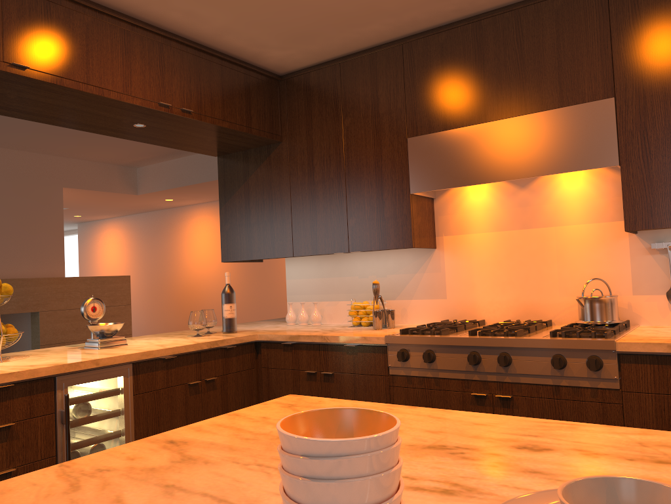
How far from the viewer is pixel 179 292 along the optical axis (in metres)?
10.2

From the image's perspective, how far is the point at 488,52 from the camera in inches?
119

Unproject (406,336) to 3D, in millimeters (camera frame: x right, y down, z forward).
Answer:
(351, 416, 2869)

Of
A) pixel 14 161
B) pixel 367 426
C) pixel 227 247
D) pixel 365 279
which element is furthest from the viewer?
pixel 14 161

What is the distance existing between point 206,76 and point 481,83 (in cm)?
153

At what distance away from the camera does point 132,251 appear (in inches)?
430

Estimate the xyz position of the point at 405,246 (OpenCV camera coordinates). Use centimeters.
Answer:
(40, -3, 330)

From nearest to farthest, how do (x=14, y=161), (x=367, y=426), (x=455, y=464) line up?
1. (x=367, y=426)
2. (x=455, y=464)
3. (x=14, y=161)

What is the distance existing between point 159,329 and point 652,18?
942 cm

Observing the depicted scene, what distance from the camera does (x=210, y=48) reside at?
11.1 ft

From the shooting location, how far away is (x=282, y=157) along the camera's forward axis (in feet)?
12.6

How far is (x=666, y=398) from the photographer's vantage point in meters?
2.25

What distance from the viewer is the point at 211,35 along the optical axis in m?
3.21

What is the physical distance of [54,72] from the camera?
2565 millimetres

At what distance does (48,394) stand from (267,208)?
73.6 inches

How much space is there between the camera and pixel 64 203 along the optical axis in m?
9.09

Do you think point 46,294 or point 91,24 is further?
point 46,294

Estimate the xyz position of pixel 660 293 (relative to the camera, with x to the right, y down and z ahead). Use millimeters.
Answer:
(1588, 203, 2836)

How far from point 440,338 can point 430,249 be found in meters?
0.89

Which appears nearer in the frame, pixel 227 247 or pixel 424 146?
pixel 424 146

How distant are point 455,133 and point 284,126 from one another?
122 centimetres

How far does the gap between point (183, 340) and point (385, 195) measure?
141cm

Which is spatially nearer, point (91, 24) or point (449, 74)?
point (91, 24)
